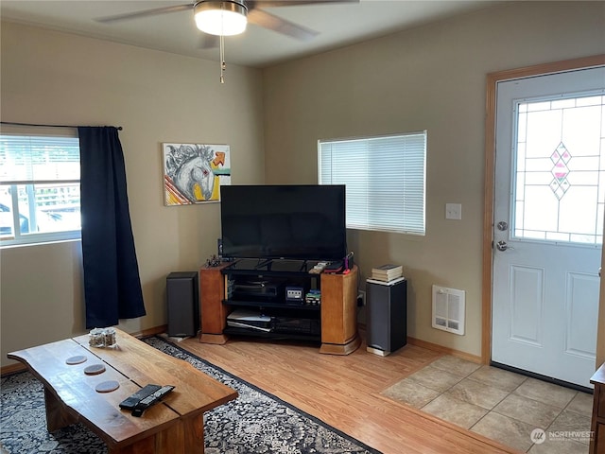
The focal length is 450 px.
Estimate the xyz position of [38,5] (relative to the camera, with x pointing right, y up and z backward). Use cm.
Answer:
(-175, 147, -299)

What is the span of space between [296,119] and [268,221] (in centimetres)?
126

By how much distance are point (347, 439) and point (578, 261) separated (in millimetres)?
1862

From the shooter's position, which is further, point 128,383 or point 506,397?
point 506,397

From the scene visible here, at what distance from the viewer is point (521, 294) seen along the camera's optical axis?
323cm

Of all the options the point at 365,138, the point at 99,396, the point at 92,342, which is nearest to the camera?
the point at 99,396

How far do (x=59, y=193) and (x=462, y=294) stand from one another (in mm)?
3354

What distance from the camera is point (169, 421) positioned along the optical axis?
6.29ft

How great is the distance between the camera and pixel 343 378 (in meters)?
3.28

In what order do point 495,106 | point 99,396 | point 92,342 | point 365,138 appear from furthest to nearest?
point 365,138, point 495,106, point 92,342, point 99,396

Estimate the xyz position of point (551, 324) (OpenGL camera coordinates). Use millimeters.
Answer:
(1709, -671, -3092)

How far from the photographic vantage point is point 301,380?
10.7 feet

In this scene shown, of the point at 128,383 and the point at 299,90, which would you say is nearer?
the point at 128,383

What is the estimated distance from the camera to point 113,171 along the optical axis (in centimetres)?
381

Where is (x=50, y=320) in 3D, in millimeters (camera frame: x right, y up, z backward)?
(-2018, -746, -3611)

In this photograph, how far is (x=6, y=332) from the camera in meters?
3.40

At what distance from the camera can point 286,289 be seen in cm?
394

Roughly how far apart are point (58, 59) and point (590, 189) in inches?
156

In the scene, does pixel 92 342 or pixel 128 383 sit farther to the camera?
pixel 92 342

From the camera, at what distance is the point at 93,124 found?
148 inches

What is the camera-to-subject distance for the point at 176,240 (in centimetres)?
436

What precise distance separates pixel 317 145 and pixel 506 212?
77.2 inches

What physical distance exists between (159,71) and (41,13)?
1114 millimetres
